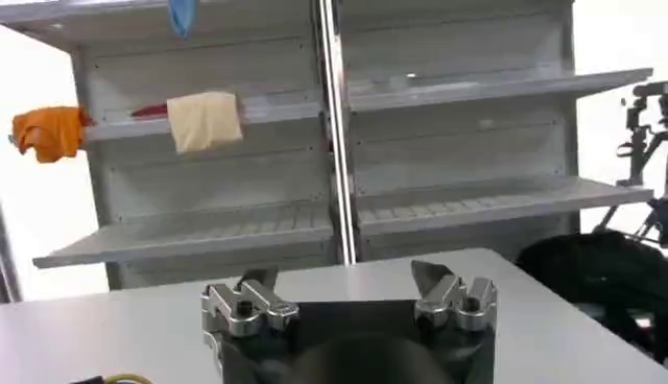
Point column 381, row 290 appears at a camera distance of 473 mm.
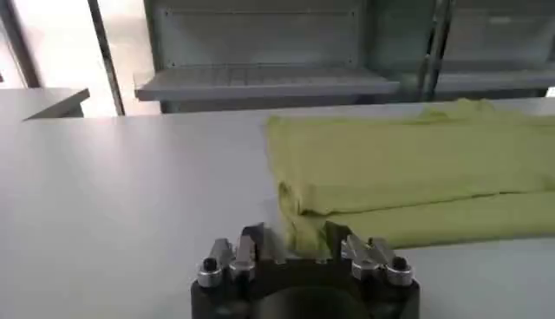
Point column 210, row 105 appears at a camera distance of 1284 mm.
